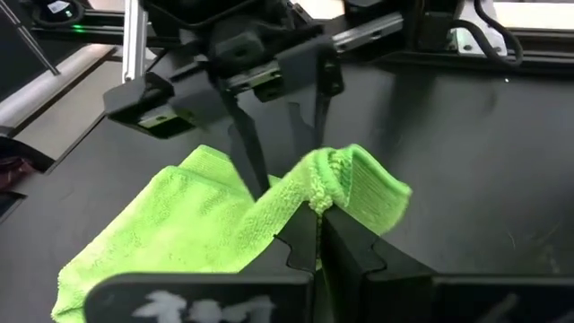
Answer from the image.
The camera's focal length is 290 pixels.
The point at (391, 258) — depth?
=> Somewhere near 6.3 cm.
Let me know the depth of the point at (215, 46).
=> About 15.0 cm.
Find the real distance, not the image one, between the point at (482, 233) and the point at (391, 258).
=> 20.3 cm
Determine whether the point at (482, 233) or the point at (111, 176) is closer to the camera.
=> It looks like the point at (482, 233) is nearer.
